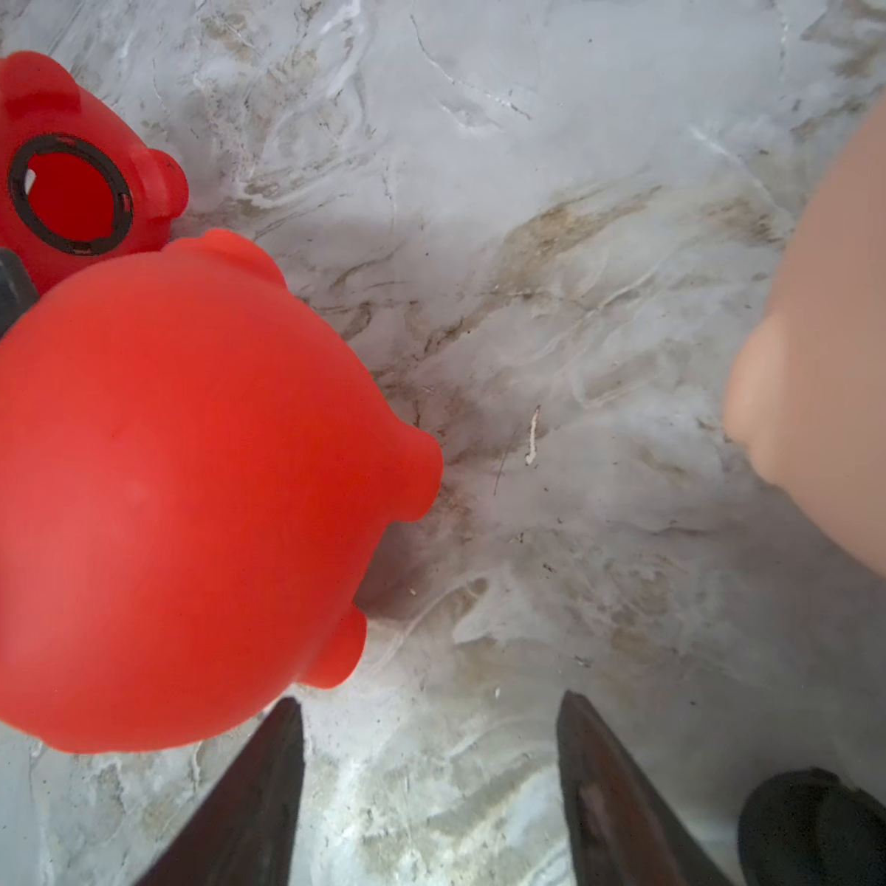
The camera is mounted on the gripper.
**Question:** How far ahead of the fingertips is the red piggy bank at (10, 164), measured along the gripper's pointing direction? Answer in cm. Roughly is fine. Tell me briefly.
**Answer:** 16 cm more.

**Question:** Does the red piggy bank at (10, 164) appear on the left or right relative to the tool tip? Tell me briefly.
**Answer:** Looks like left.

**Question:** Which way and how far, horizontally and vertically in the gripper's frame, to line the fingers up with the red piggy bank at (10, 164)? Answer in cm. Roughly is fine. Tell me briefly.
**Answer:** Shift 17 cm left and 9 cm up.

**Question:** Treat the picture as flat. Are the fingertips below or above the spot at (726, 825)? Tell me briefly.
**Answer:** The fingertips appear above the spot at (726, 825) in the picture.

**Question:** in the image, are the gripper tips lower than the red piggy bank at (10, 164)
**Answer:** Yes.

